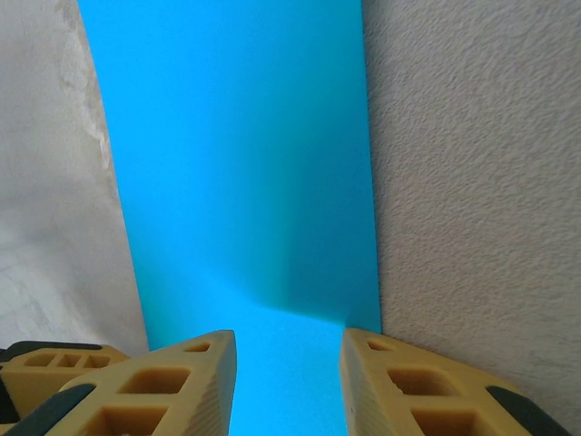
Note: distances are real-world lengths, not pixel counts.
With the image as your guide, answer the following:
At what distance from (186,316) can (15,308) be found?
0.991ft

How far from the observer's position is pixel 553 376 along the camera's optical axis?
0.211ft

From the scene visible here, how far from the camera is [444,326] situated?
0.244 ft

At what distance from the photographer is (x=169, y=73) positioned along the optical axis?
0.332 ft

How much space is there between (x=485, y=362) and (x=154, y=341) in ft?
0.45

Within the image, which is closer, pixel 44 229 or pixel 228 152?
pixel 228 152

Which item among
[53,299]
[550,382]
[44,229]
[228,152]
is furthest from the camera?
[53,299]

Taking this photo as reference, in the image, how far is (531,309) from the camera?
63mm

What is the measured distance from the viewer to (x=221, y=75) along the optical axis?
3.53 inches

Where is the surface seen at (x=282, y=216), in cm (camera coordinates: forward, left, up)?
(9.1, 0.1, 0.0)

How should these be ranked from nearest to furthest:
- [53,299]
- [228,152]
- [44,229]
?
[228,152] < [44,229] < [53,299]

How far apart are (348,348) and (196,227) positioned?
60 mm

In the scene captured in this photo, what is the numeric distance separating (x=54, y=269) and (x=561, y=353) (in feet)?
0.84

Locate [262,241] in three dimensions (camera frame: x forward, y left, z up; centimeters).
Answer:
(9.8, 0.7, -0.7)

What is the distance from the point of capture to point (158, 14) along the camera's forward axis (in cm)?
9.7

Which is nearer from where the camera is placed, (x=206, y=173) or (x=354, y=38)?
(x=354, y=38)

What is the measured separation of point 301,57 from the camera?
0.07 meters

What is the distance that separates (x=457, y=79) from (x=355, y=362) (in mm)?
60

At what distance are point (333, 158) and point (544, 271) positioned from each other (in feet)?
0.14

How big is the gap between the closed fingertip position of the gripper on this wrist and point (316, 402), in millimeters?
26

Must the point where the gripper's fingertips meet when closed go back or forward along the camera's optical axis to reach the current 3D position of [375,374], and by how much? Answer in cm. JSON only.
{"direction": "back", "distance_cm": 2.6}

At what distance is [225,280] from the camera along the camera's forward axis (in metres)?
0.11

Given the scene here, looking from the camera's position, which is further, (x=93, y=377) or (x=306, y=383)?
(x=306, y=383)

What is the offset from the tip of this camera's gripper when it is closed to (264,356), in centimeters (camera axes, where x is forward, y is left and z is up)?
(2.0, 0.8, -1.1)

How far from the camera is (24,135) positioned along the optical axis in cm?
18.6

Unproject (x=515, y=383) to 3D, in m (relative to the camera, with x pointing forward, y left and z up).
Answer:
(0.069, -0.044, -0.033)

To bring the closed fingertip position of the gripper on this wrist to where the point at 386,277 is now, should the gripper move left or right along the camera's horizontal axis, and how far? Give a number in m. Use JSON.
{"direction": "right", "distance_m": 0.021}
